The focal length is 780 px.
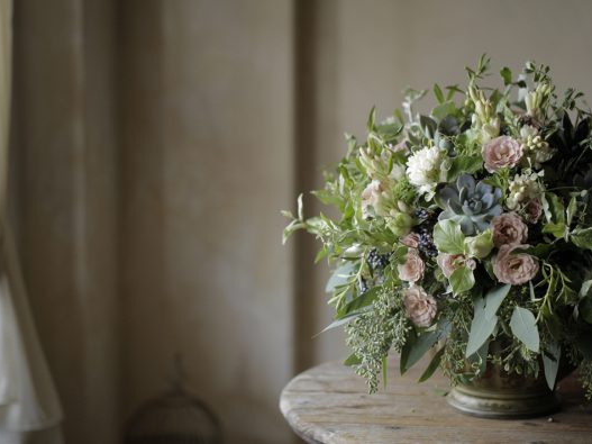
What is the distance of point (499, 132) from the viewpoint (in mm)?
1517

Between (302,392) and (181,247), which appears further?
(181,247)

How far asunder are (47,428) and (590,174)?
6.45 ft

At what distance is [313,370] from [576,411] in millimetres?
675

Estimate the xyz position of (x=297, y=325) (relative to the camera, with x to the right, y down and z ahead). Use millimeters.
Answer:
(5, 432, 3264)

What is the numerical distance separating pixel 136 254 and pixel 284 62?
3.32 ft

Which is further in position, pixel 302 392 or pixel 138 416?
pixel 138 416

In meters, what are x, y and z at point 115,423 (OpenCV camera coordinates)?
(-0.75, 0.83, 3.23)

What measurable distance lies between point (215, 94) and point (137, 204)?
1.86 ft

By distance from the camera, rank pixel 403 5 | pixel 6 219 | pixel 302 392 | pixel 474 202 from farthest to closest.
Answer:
pixel 403 5
pixel 6 219
pixel 302 392
pixel 474 202

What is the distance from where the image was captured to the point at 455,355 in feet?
5.03

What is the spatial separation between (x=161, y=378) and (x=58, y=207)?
2.83 feet

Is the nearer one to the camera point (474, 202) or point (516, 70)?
point (474, 202)

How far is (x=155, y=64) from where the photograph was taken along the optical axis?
3.24 metres

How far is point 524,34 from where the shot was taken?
3010 mm

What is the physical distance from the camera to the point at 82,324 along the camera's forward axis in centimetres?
295

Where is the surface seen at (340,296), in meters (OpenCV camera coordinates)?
(0.09, 0.15, 1.60)

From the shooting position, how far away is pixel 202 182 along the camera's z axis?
10.6ft

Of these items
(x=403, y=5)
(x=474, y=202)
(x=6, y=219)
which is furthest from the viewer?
(x=403, y=5)

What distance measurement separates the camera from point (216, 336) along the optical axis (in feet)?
10.6

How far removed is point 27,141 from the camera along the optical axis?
2922 millimetres

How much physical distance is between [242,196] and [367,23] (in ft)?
2.84

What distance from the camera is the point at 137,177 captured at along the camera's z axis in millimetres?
3285
